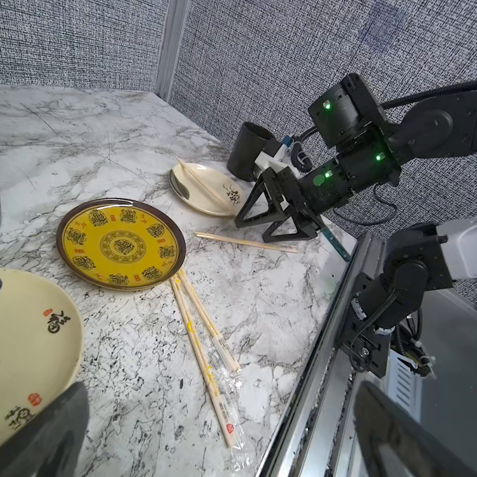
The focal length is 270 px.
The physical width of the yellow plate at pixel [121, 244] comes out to 14.6 cm.
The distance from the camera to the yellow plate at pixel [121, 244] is 33.0 cm.
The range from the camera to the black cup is 54.4 cm.
